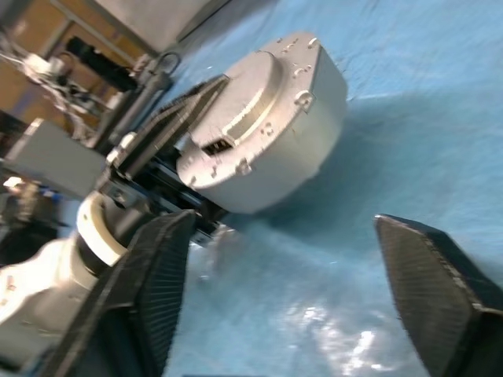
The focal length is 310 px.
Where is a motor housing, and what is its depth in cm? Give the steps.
Position in the image: (264, 125)
Edges: (218, 205), (320, 45)
Size in pixels = √((320 - 218)² + (205 - 45)²) = 190 px
Real size ≈ 7.9 cm
Depth = focal length · real size / size in pixels = 310 · 7.9 / 190 = 12.9 cm
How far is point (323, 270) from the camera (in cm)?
15.0
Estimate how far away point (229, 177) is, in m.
0.119
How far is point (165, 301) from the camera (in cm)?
7.4
